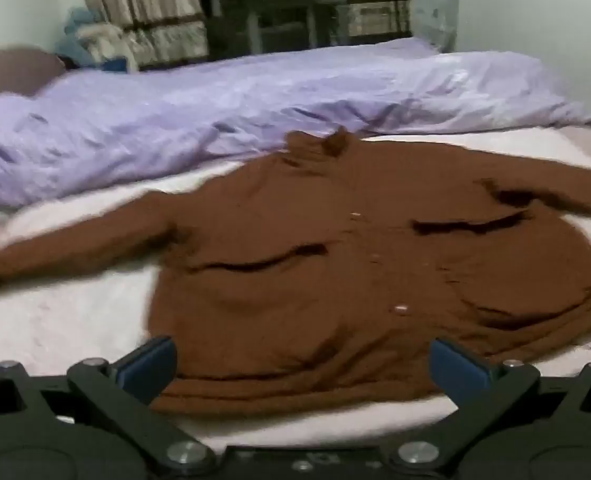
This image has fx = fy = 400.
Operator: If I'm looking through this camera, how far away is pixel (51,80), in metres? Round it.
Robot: 1.90 metres
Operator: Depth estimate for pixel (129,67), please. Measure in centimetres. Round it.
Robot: 234 centimetres
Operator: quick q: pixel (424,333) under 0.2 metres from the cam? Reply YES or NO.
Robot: NO
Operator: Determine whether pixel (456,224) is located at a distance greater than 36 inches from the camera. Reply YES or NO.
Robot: NO
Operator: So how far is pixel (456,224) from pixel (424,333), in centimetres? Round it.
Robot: 21 centimetres
